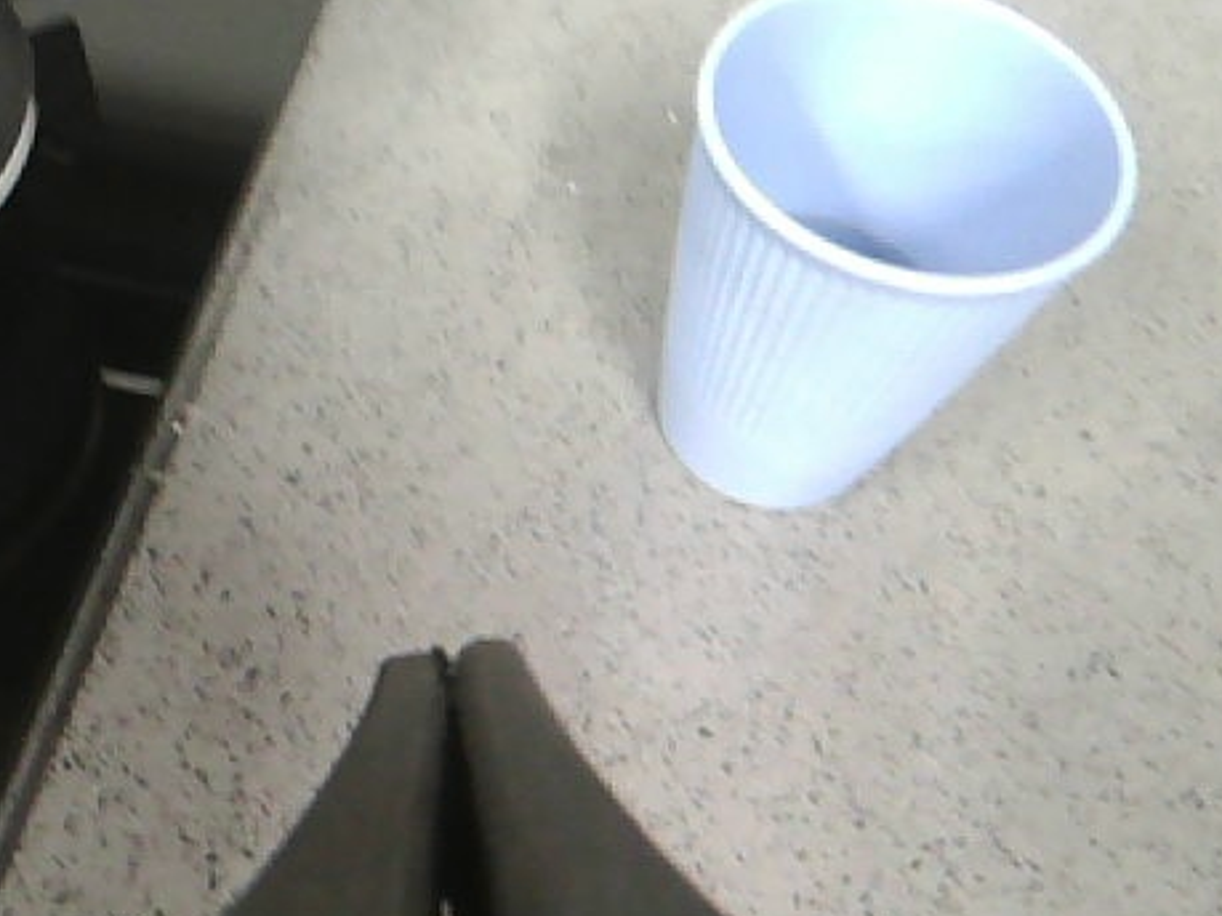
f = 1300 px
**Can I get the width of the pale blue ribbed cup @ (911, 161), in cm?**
approx. 10.8 centimetres

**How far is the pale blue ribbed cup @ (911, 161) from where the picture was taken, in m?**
approx. 0.295 metres

